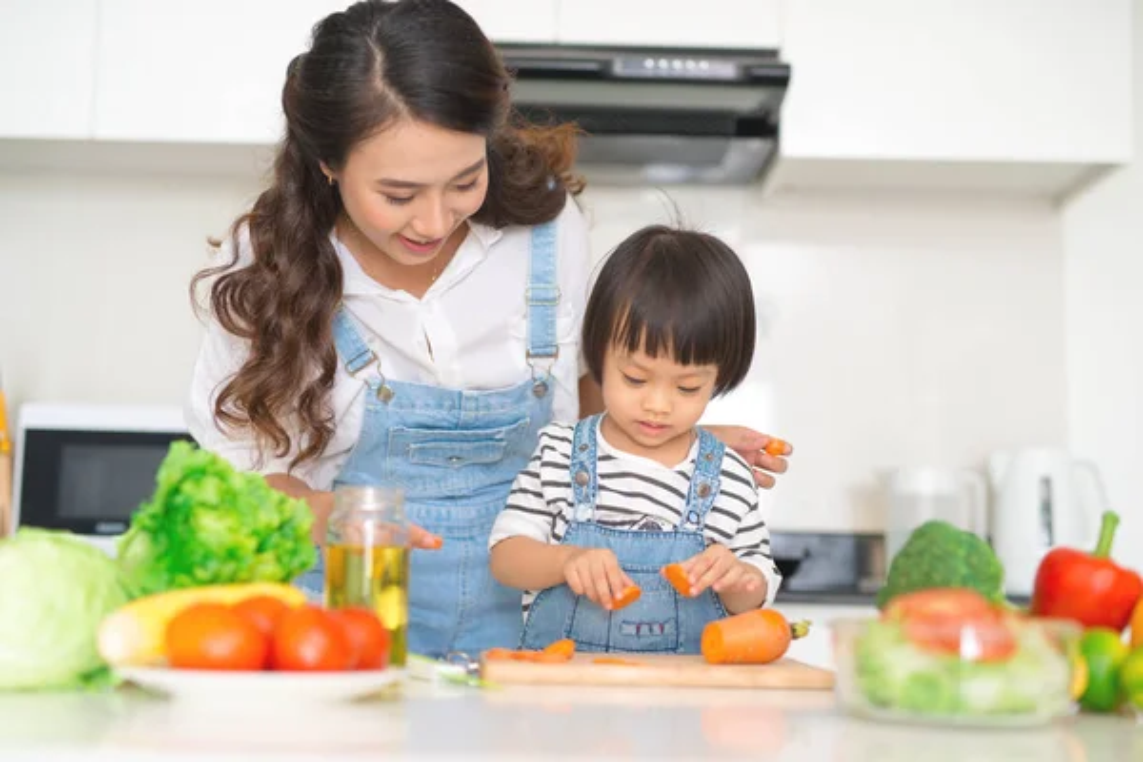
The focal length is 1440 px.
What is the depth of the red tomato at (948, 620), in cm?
88.3
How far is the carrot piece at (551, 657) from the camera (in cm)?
117.3
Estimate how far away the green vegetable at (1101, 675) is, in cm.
100.7
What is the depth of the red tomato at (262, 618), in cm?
94.5
